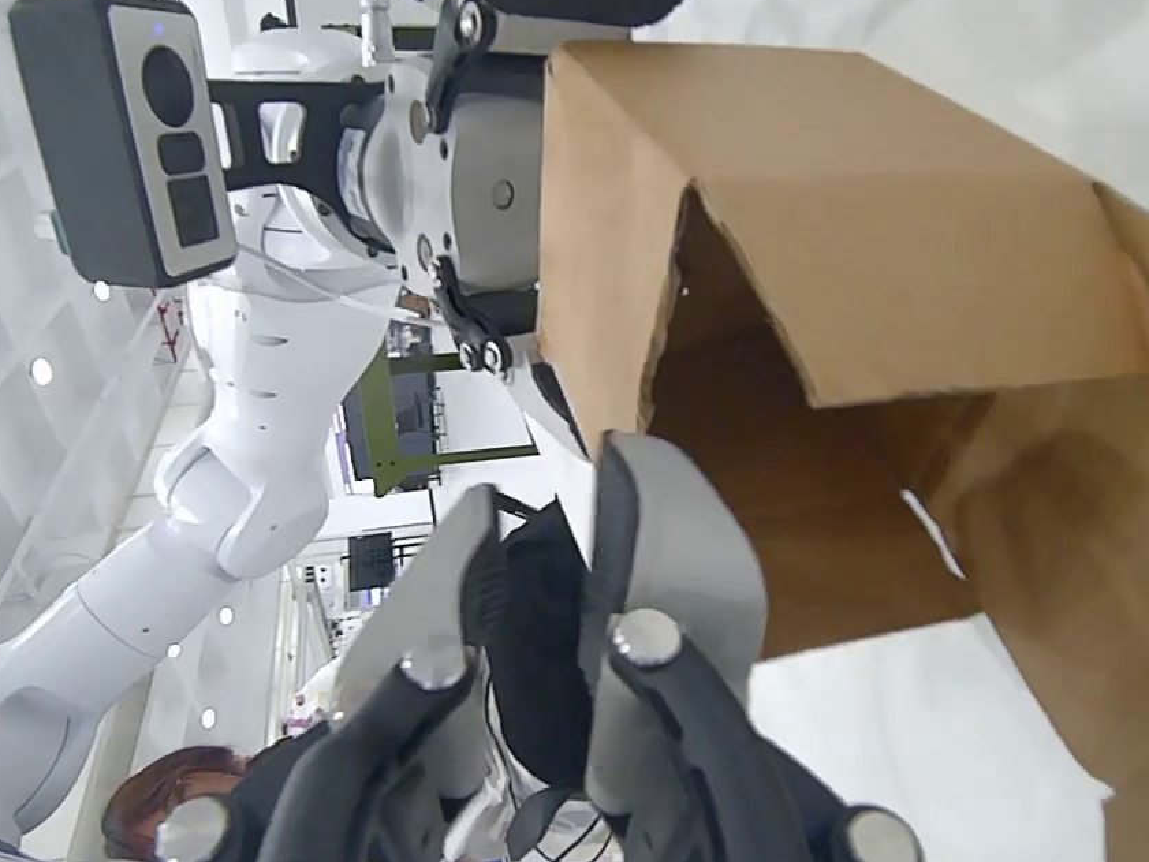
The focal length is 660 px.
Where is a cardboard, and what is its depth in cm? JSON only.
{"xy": [808, 272], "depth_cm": 9.4}
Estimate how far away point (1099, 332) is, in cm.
10.0
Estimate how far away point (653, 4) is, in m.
0.150
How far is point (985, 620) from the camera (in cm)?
15.1
